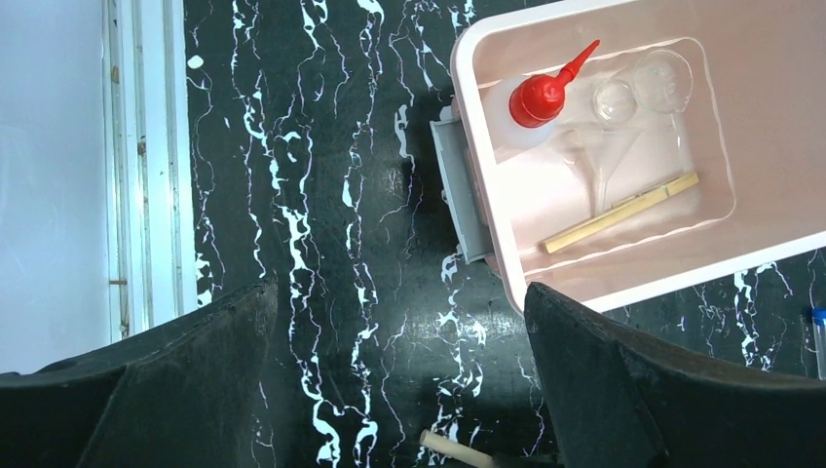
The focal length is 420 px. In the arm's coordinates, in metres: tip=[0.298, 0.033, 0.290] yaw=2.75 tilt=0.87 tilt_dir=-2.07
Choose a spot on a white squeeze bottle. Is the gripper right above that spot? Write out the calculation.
White squeeze bottle: at (523, 101)
Going straight down, the gripper lands at: (370, 253)
Error right in the picture ≈ 0.099 m
Error up in the picture ≈ 0.110 m
Picture right, in the arm's axes = (cos(yaw), sin(yaw)) = (cos(2.75), sin(2.75)) = (-0.924, 0.382)
Picture up, in the arm's axes = (-sin(yaw), cos(yaw)) = (-0.382, -0.924)
Move = error right × picture right + error up × picture up = 0.099 × (-0.924, 0.382) + 0.110 × (-0.382, -0.924) = (-0.133, -0.064) m
Target = tip + move = (0.298, 0.033) + (-0.133, -0.064) = (0.165, -0.031) m
Distance to move = √((-0.133)² + (-0.064)²) = 0.148 m
Lined up (within 0.02 m)? 0.148 ≥ 0.02, so no
